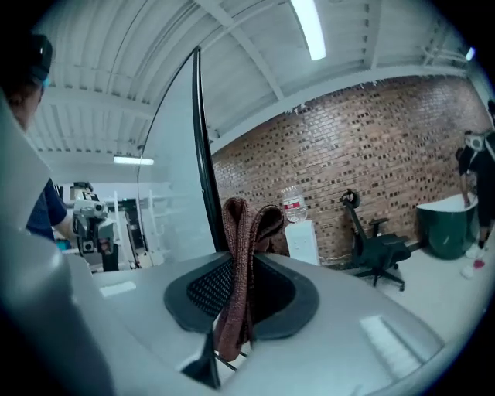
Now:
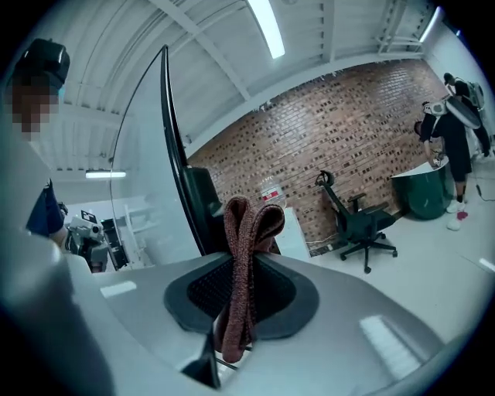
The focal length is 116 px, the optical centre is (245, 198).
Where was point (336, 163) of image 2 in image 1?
[365, 182]
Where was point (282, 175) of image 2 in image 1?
[307, 185]
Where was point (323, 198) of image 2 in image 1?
[345, 216]
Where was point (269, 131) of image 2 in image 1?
[300, 137]
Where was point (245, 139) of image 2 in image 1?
[274, 142]
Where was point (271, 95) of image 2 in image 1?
[306, 98]
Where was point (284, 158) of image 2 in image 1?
[311, 168]
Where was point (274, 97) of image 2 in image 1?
[310, 101]
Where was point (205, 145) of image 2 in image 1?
[233, 142]
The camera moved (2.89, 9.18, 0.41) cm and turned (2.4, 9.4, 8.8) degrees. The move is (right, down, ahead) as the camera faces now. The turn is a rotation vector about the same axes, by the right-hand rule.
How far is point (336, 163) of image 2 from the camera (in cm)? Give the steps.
In image 1: (365, 182)
Lens distortion: too large to triangulate
Depth ≈ 119.6 cm
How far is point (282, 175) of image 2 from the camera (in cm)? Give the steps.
In image 1: (307, 185)
Lens distortion: small
With the camera's turn undone = (307, 185) rotated by (-2.4, -9.4, -8.8) degrees = (282, 183)
Shift in y = 183 - 175 = 8 px, too small to triangulate
Depth ≈ 146.3 cm
